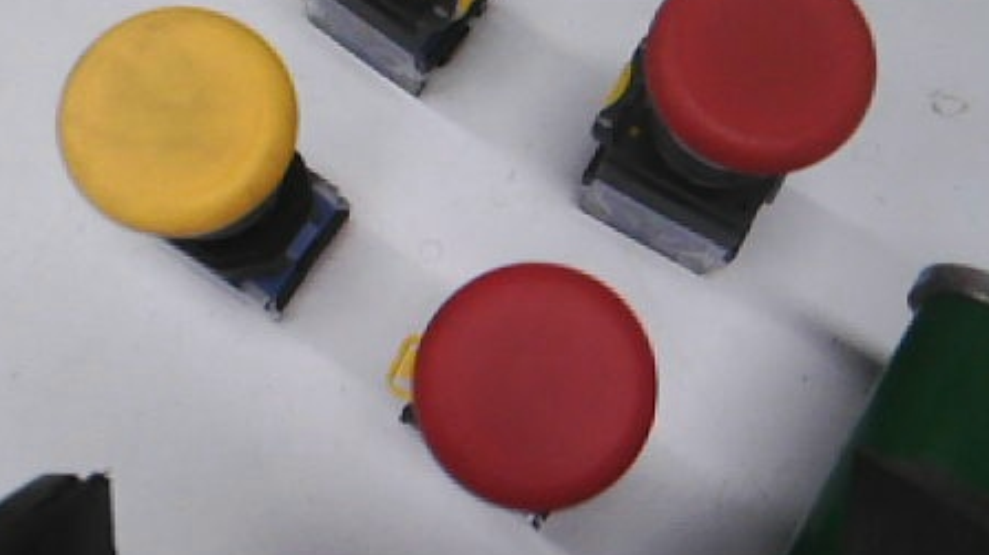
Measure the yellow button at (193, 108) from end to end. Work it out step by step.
Actual size ≈ 3.8 cm
Edges: (97, 205), (263, 39)
Size in pixels = √((263 - 97)² + (205 - 39)²) = 235 px
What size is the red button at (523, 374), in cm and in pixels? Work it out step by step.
Actual size ≈ 3.8 cm
Edges: (449, 300), (621, 472)
Size in pixels = √((621 - 449)² + (472 - 300)²) = 243 px
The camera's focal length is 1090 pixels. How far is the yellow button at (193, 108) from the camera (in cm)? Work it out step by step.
Distance = focal length × actual size / size in pixels = 1090 × 3.8 / 235 = 17.6 cm
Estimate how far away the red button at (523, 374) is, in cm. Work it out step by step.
Distance = focal length × actual size / size in pixels = 1090 × 3.8 / 243 = 17.0 cm
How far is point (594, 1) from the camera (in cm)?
26.5
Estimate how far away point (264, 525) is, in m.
0.236
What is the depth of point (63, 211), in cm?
24.9
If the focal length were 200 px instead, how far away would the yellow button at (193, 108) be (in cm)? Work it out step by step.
Distance = focal length × actual size / size in pixels = 200 × 3.8 / 235 = 3.2 cm
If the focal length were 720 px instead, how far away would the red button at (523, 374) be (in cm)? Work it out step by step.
Distance = focal length × actual size / size in pixels = 720 × 3.8 / 243 = 11.3 cm
